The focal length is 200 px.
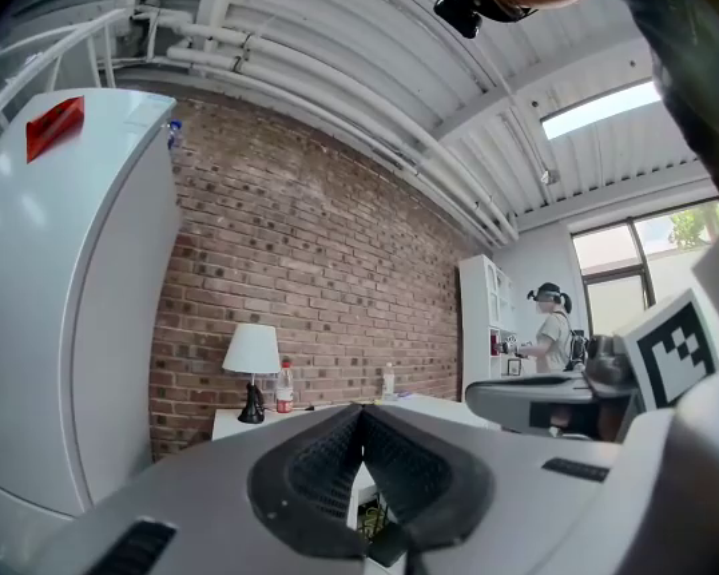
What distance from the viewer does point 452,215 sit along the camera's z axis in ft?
7.19

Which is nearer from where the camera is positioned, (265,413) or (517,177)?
(265,413)

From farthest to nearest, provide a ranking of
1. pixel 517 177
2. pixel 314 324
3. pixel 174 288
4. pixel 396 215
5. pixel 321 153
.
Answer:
pixel 517 177 > pixel 396 215 > pixel 321 153 > pixel 314 324 > pixel 174 288

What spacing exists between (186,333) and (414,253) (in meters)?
1.55

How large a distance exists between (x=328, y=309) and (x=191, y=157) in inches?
42.84

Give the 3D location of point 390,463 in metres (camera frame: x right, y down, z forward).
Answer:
(0.015, 0.081, 0.073)

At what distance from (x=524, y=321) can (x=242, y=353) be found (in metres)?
2.90

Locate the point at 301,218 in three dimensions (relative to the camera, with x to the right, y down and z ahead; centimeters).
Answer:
(-31.5, -38.2, 106.5)

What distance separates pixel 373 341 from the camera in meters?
1.17

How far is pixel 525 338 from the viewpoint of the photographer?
2.03 metres

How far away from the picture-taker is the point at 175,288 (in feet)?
2.14

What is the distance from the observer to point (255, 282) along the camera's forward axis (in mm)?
860

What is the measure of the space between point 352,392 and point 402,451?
42.41 inches

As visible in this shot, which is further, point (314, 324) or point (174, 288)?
point (314, 324)

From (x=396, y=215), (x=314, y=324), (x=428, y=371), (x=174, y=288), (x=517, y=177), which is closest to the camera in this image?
(x=174, y=288)

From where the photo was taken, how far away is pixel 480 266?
1.70 metres

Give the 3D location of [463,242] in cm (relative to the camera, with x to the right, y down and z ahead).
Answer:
(119.7, -53.6, 219.7)

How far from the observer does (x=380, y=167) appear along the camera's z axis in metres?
1.60

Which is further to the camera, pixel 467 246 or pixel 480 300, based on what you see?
pixel 467 246

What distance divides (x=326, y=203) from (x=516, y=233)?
2.60 m

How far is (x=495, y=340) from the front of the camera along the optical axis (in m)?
1.56

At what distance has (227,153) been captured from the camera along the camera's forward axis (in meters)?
0.88

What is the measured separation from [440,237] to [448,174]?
606mm
